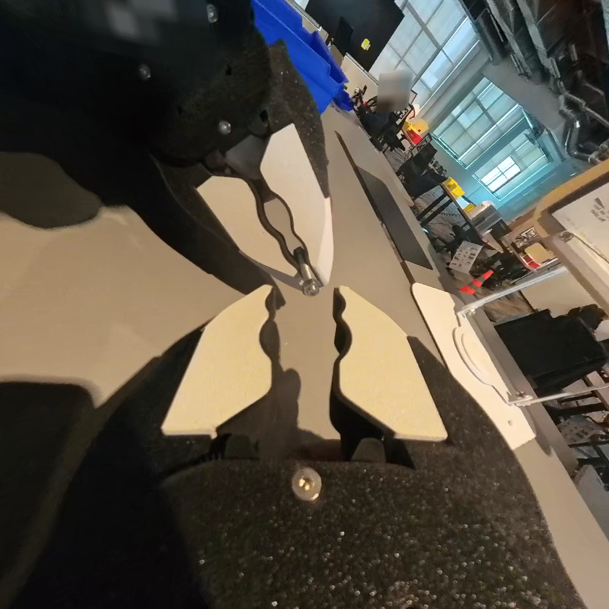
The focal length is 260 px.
From where this photo was taken, how far away is the nut seen at 310,290, in cm? Return JSON.
Answer:
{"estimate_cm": 14}
The black mat seen at 392,217 to the beige table seen at 99,296, how far, in cm? Return JSON.
Answer:
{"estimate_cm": 48}
how far behind the white plate seen at 461,362, depth-wise, is the black mat seen at 392,217, in cm? Return JSON.
Answer:
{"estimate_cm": 15}
Hey, which is nearer the camera, the beige table seen at 99,296 or point 155,449? Return JSON.
Answer:
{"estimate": "point 155,449"}
